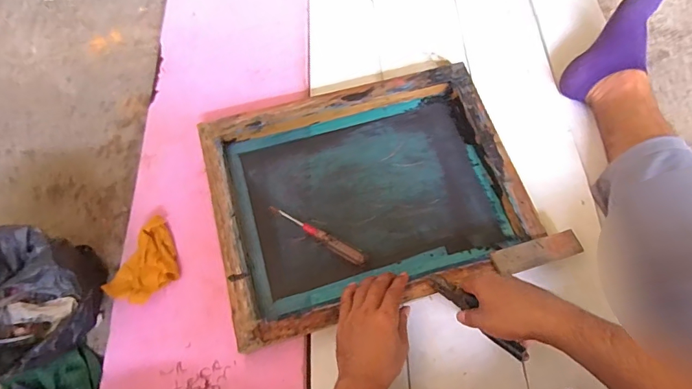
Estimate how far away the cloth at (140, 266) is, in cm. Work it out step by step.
Endpoints: (164, 217), (111, 297)
Physical size ≈ 14.0 cm
Apparent size = √((164 − 111)² + (297 − 217)²) = 96 px
Focal length ≈ 430 px
Depth = focal length × physical size / apparent size = 430 × 14.0 / 96 = 62.7 cm
